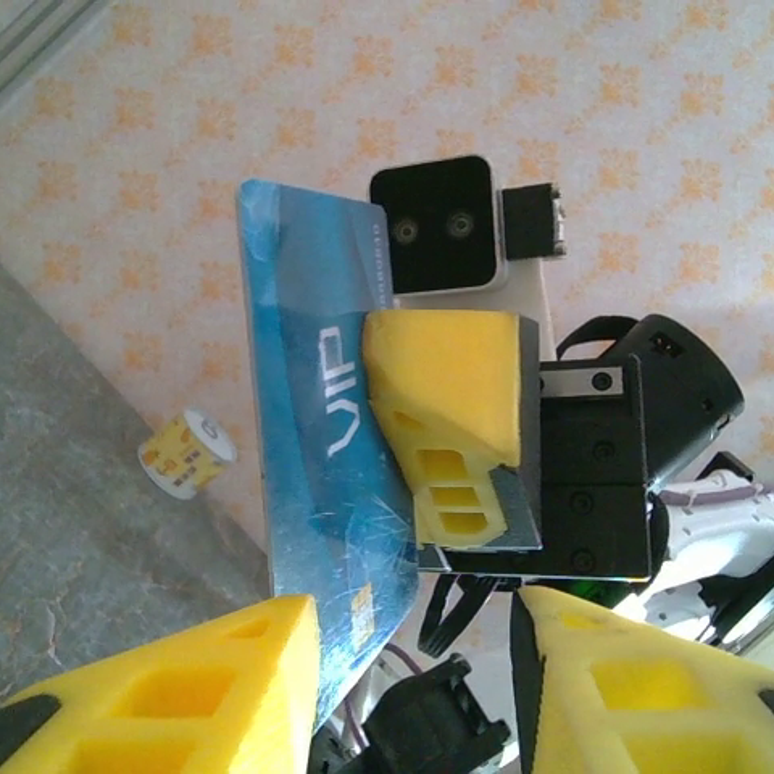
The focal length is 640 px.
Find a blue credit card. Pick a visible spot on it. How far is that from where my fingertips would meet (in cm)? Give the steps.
Where the fingertips would meet: pixel (422, 623), depth ≈ 9.4 cm
Blue credit card: pixel (316, 258), depth ≈ 10.0 cm
Forward = object depth - fingertip depth = 10.0 - 9.4 = 0.6 cm
Right of the fingertips ≈ -1.7 cm
Down from the fingertips ≈ -5.5 cm
Total distance = √(forward² + right² + down²) = √(0.6² + (-1.7)² + (-5.5)²) = 5.8 cm
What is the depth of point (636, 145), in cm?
73.0
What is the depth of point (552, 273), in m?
0.738
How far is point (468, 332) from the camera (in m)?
0.124
